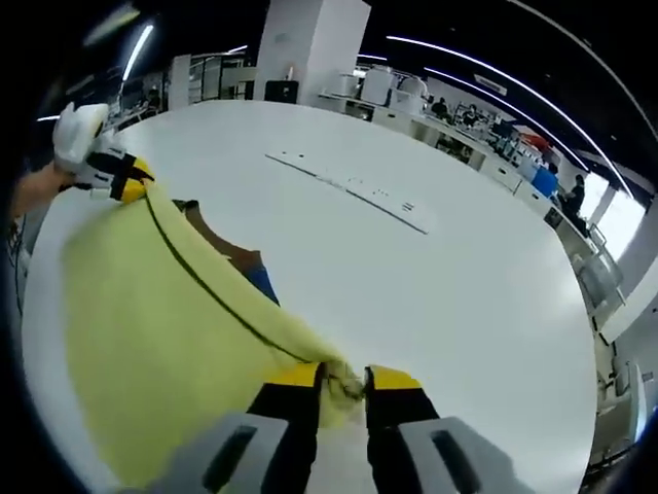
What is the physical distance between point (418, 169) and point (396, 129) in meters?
1.733

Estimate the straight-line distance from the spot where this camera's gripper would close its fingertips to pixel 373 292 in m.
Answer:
0.057

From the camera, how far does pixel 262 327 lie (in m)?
0.123

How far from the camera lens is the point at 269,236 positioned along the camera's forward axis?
0.193 m

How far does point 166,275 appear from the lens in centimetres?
12.8

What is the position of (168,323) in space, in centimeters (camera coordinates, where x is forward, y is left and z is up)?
(10.8, 11.5, -4.0)

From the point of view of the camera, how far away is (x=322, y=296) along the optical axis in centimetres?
16.1

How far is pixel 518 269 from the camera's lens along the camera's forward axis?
25.1 centimetres

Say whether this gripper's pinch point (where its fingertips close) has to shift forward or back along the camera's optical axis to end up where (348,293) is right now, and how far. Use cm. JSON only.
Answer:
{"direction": "forward", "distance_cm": 3.9}

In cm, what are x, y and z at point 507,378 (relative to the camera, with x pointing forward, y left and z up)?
(13.2, -15.2, -10.4)

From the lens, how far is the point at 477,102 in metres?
3.465

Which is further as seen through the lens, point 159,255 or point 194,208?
point 194,208

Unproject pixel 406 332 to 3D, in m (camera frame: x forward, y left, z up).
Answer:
(0.153, -0.051, -0.052)

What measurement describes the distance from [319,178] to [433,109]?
556.1 centimetres

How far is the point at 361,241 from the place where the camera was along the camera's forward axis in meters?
0.212

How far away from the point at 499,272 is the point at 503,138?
5552 millimetres

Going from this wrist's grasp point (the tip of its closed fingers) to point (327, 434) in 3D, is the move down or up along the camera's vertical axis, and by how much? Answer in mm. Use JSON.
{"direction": "down", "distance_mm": 41}

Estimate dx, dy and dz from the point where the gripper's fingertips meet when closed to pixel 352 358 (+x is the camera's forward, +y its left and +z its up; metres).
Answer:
(0.004, 0.003, -0.006)

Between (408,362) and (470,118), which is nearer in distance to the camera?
(408,362)

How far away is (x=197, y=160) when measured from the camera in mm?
287

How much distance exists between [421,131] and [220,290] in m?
2.557

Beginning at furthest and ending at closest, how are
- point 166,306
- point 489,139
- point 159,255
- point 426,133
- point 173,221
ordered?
point 489,139 > point 426,133 > point 173,221 > point 159,255 > point 166,306

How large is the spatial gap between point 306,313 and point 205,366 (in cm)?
7.9

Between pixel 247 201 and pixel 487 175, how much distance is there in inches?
81.55

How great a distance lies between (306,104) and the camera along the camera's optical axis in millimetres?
2008

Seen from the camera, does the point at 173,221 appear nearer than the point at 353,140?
Yes

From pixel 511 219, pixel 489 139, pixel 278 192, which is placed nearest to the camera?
pixel 278 192
